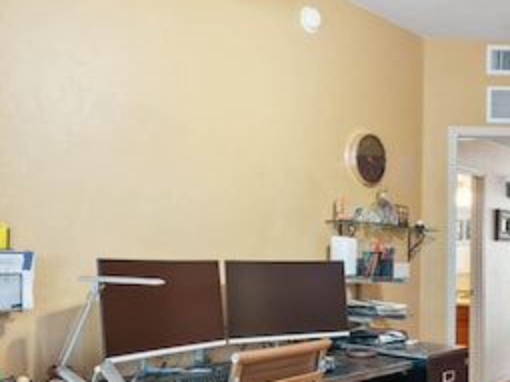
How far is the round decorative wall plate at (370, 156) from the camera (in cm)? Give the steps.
Endpoints: (367, 132), (367, 186)
Physical size ≈ 32.6 cm
Size in the image = 186 - 132 = 54 px
Focal length ≈ 600 px
Distance from the camera = focal length * physical size / size in the image = 600 * 32.6 / 54 = 362.2 cm
